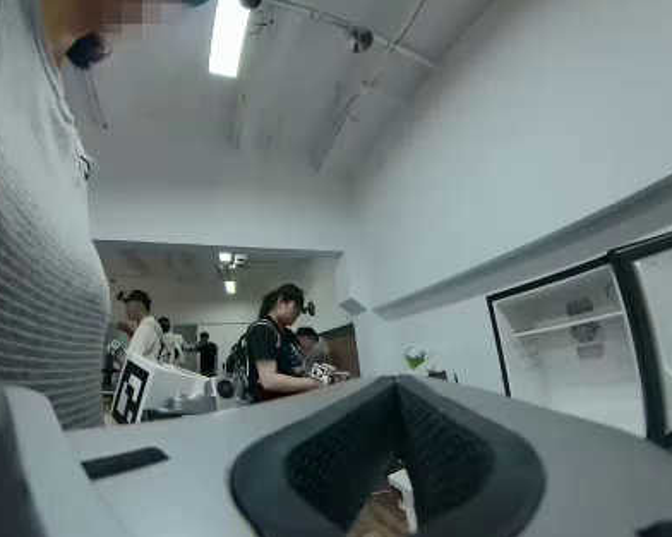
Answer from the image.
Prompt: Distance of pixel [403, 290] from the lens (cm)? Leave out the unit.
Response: 208.6

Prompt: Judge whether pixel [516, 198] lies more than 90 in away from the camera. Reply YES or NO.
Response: NO.

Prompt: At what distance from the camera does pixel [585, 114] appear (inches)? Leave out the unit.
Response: 28.2

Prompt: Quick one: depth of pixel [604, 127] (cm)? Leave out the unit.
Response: 64.9

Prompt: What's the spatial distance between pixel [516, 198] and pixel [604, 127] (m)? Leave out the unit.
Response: 0.561

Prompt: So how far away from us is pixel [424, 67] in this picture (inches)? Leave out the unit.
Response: 67.3

